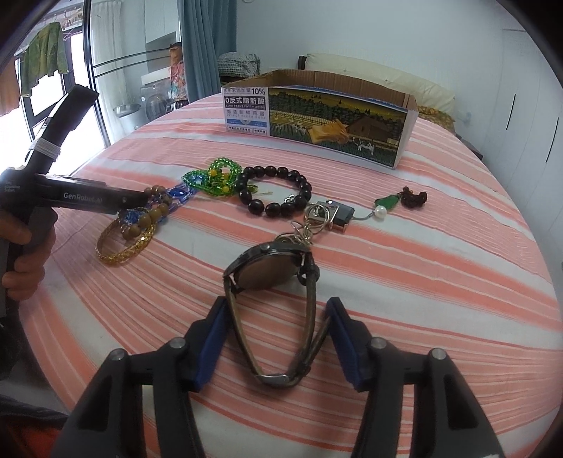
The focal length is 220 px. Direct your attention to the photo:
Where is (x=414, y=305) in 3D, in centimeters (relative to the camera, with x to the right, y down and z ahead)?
(9.3, 4.2, 12.2)

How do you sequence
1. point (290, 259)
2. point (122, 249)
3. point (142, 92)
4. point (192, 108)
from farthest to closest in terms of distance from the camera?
point (142, 92), point (192, 108), point (122, 249), point (290, 259)

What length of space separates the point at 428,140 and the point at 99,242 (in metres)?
0.603

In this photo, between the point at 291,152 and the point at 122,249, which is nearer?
the point at 122,249

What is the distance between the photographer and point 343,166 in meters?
0.242

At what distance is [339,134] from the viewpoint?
0.250m

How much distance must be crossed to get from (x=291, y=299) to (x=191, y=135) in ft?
1.099

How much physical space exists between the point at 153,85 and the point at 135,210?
9.247 feet

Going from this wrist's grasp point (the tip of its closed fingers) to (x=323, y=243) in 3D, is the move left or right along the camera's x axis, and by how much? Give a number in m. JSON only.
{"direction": "right", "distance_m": 0.033}

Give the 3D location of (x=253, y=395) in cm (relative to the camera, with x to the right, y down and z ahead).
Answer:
(-1.2, 7.7, 8.9)

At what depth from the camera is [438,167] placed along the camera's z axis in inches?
10.47

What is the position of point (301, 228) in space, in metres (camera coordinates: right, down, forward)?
(0.019, -0.012, 0.167)

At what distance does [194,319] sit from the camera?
11.7cm

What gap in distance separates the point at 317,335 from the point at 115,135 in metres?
3.365

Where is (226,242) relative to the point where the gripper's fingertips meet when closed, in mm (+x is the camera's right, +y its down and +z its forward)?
(-40, -37, 30)

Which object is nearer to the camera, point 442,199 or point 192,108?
point 442,199

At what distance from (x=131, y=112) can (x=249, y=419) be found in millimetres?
3236

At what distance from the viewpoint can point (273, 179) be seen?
0.219m

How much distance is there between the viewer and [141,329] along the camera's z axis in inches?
4.31

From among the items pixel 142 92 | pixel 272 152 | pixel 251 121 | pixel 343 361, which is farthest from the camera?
pixel 142 92

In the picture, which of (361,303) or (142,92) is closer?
(361,303)

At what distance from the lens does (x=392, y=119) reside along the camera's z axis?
0.659 ft

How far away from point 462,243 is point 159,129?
551mm

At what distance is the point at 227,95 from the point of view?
0.275 m

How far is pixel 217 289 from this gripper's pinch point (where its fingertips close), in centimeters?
4.0

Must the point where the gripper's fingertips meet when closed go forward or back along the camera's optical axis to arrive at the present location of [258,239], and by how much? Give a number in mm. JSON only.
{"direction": "forward", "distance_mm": 33}

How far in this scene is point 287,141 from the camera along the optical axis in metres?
0.288
